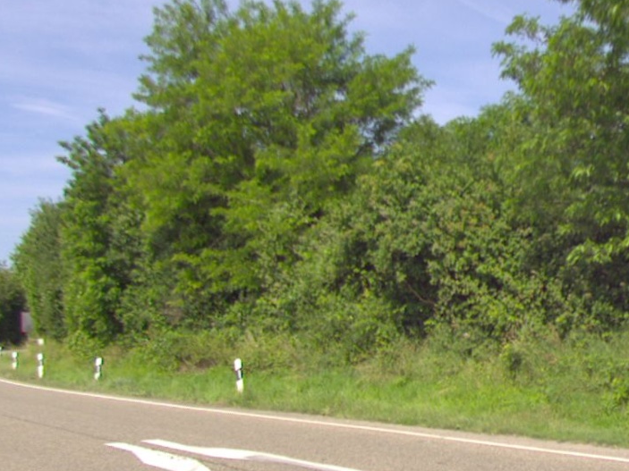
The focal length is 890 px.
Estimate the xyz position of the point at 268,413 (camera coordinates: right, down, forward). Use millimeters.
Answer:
(-915, 3522, 18341)

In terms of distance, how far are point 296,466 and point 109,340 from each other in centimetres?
2845

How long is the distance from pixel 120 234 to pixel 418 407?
2111 centimetres

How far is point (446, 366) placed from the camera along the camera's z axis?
18.6 meters

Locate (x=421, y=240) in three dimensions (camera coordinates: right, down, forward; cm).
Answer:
(239, 11, 1976)

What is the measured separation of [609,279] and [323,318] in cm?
882

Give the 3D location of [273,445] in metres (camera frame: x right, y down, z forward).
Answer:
(-0.59, 2.92, 12.85)

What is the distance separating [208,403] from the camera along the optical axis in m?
21.0

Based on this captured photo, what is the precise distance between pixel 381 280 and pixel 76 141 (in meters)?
19.6

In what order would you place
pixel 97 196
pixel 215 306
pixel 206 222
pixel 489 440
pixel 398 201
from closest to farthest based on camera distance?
pixel 489 440
pixel 398 201
pixel 215 306
pixel 206 222
pixel 97 196

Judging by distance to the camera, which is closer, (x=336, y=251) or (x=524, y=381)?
(x=524, y=381)

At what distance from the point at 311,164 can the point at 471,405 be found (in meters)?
12.7

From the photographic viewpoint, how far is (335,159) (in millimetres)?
28515

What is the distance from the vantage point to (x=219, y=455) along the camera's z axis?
39.5ft

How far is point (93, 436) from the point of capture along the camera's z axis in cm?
1521

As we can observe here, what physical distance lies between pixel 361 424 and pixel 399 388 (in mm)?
3591

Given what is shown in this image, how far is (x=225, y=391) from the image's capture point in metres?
21.4

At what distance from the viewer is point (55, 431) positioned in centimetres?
1636

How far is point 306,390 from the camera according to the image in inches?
801

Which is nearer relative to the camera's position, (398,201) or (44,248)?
(398,201)

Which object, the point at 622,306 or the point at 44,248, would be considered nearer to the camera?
the point at 622,306

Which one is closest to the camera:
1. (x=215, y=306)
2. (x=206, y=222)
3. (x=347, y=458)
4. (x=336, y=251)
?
(x=347, y=458)

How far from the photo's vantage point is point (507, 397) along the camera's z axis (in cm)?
1599
